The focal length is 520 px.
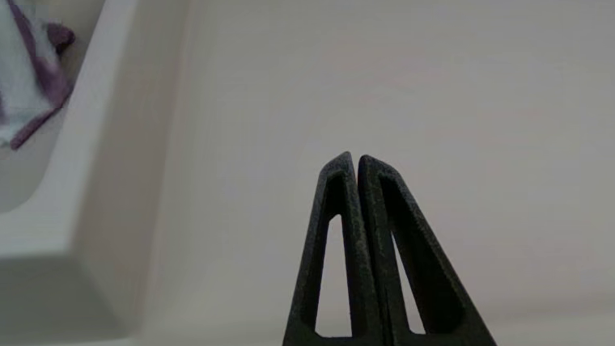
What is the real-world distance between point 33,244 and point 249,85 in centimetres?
14.9

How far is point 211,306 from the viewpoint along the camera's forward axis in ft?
0.651

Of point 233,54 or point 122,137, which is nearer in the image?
point 122,137

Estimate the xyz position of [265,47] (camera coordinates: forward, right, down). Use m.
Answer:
(0.300, -0.023, -0.071)

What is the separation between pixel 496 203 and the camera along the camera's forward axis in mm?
220

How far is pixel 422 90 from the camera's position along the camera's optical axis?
268 millimetres

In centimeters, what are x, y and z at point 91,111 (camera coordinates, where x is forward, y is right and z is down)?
(19.3, -7.9, -2.2)

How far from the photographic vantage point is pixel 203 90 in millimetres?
281

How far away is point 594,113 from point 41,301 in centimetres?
25.2

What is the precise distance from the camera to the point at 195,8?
32.9 centimetres

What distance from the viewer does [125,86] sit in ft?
0.707

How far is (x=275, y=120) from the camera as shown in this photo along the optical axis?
263 millimetres

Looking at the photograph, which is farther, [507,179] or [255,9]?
[255,9]

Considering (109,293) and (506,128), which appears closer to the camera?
(109,293)

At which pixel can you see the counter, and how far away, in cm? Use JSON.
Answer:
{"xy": [490, 64], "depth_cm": 27.8}

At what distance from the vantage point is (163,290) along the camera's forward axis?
20.5cm

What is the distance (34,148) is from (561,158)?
29.1 centimetres

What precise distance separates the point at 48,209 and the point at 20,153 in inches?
6.80
